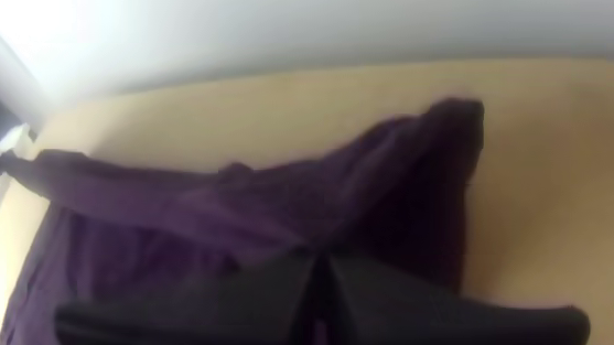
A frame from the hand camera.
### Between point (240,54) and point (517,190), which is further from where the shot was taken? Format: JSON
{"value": "point (240,54)"}

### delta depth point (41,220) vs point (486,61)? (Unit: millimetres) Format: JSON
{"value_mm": 144}

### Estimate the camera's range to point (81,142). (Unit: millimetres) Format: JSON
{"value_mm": 527}

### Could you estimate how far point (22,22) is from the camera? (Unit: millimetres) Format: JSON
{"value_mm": 684}

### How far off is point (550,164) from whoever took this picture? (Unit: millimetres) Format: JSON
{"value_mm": 233}

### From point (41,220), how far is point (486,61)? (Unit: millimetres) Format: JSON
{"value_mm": 599}

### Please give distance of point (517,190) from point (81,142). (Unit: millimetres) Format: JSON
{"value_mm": 588}

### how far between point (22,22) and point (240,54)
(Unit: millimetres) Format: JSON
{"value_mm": 642}

